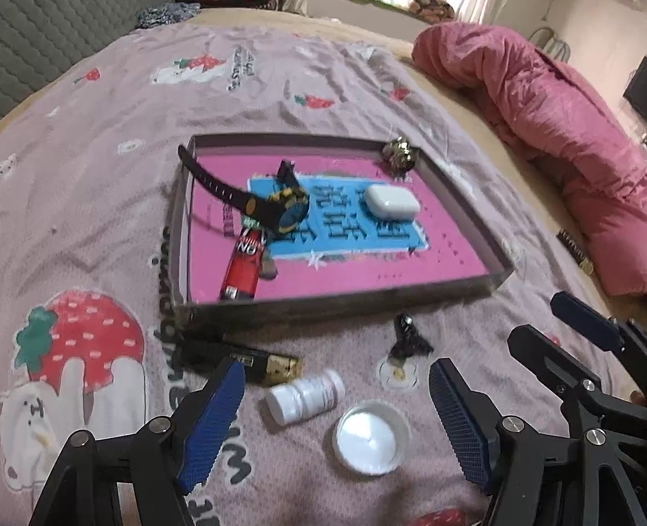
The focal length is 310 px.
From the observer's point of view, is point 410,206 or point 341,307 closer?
point 341,307

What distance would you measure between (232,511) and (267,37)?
3.102 feet

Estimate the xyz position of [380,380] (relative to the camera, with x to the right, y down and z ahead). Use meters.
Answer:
(0.042, 0.088, 0.216)

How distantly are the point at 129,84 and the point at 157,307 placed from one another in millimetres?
471

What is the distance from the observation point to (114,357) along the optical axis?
166 millimetres

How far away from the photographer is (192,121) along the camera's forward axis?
367 mm

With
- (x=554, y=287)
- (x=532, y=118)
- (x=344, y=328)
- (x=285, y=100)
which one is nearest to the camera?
(x=344, y=328)

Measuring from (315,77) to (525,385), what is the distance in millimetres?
627

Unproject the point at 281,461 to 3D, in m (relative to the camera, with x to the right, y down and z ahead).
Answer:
(-0.028, 0.122, 0.161)

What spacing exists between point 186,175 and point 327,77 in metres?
0.439

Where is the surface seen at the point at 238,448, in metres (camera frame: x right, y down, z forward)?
(-0.054, 0.113, 0.160)

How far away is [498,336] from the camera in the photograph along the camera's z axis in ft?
0.853

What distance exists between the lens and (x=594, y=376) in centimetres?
8.9

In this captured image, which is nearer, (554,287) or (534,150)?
(554,287)

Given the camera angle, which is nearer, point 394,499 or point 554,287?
point 394,499

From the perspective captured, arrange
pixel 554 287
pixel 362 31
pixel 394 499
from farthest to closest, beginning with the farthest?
pixel 362 31, pixel 554 287, pixel 394 499

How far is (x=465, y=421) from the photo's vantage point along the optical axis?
0.247ft

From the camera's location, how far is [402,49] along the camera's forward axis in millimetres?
1175

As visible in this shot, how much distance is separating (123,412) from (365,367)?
17.6cm

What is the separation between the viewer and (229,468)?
0.488 ft

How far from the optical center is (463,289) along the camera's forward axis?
257 mm

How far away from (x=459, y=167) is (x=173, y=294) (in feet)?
1.574

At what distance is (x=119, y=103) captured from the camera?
1.184ft
